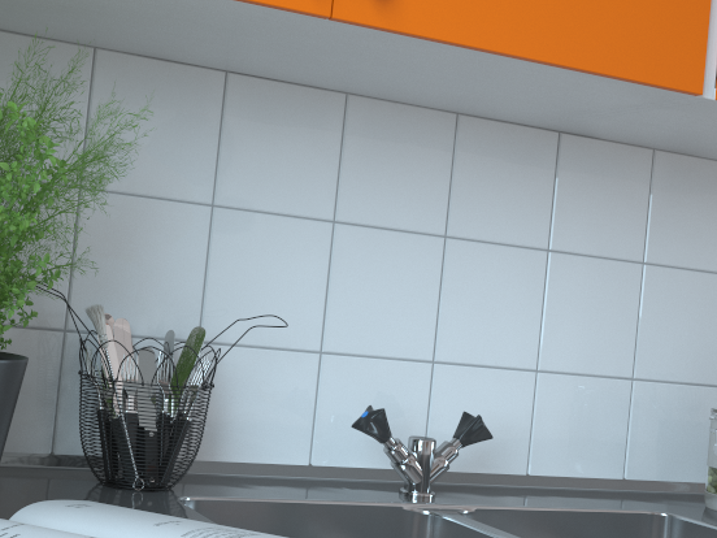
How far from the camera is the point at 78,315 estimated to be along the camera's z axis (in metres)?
1.47

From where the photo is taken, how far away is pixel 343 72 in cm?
151

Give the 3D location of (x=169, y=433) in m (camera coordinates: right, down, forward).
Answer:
(-0.23, 0.20, 1.42)

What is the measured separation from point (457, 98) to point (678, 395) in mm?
670

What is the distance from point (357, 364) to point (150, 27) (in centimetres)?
59

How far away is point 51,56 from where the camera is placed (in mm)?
1444

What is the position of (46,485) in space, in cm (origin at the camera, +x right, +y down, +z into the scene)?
(-36, 25, 132)

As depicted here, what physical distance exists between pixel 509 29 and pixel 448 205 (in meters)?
0.44

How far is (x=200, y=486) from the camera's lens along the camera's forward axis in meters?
1.44

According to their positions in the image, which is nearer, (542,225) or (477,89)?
(477,89)

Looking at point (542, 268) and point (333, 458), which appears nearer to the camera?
point (333, 458)

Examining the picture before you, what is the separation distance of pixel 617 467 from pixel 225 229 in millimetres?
771

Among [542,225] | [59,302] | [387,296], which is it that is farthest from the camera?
[542,225]

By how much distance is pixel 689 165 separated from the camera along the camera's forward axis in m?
1.95

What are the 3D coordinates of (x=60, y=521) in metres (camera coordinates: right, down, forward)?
(-0.26, 0.22, 0.97)

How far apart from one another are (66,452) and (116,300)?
21 centimetres

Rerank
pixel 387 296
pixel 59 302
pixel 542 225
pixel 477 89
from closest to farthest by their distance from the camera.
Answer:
pixel 59 302 < pixel 477 89 < pixel 387 296 < pixel 542 225

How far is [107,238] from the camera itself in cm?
148

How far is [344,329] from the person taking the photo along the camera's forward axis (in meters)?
1.65

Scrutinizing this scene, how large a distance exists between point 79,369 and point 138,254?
17 centimetres

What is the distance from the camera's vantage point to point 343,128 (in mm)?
1652

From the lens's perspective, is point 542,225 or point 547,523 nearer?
point 547,523

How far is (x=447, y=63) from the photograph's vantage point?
4.63 ft
